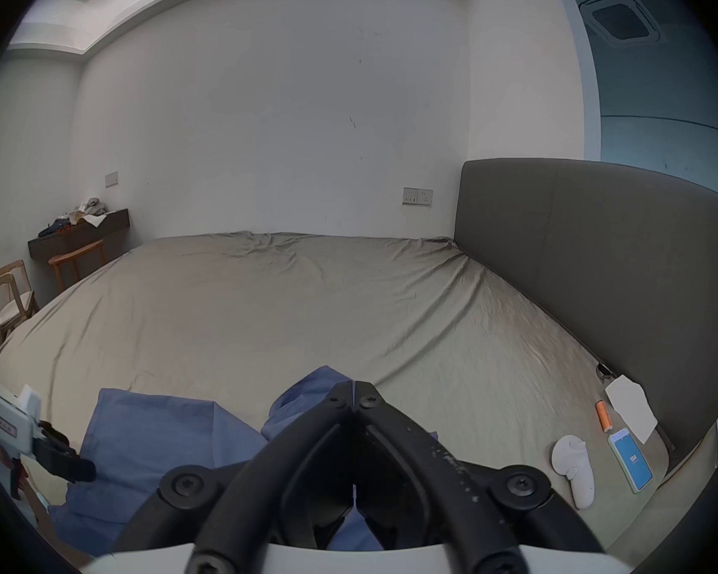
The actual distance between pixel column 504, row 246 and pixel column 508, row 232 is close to 0.068 metres.
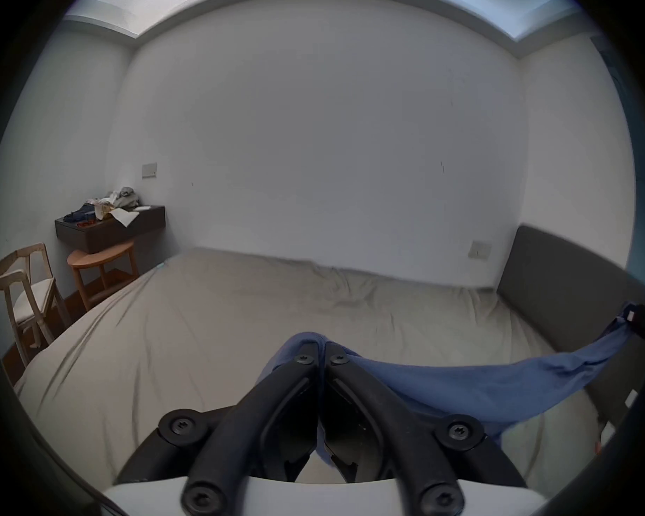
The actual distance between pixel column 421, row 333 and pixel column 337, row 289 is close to 0.404 metres.
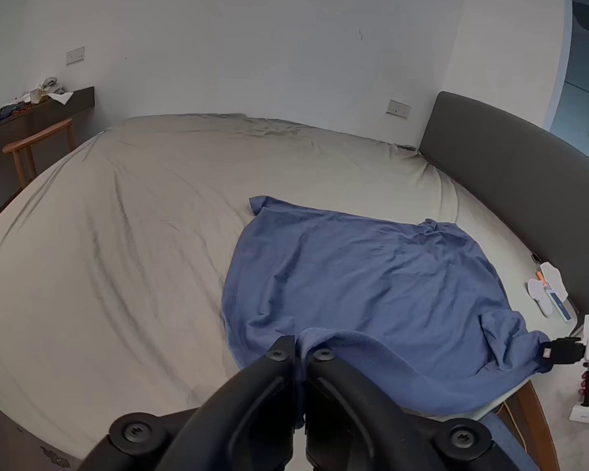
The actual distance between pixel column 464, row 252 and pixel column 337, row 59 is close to 1.252 metres.
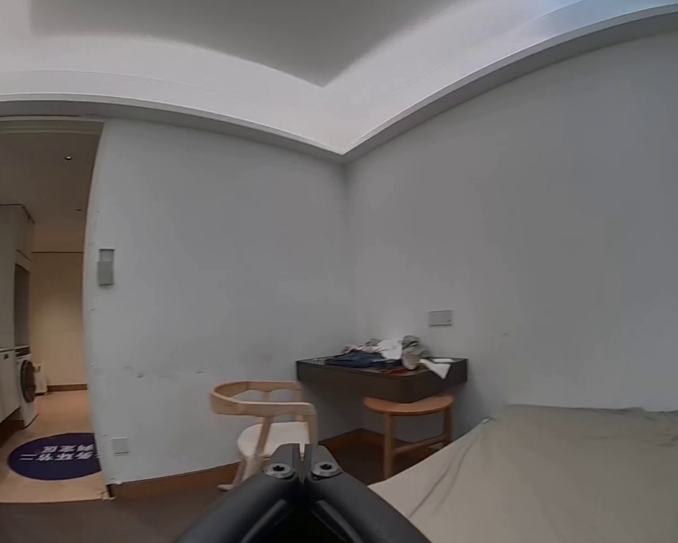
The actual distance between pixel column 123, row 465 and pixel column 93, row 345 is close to 0.685 metres.
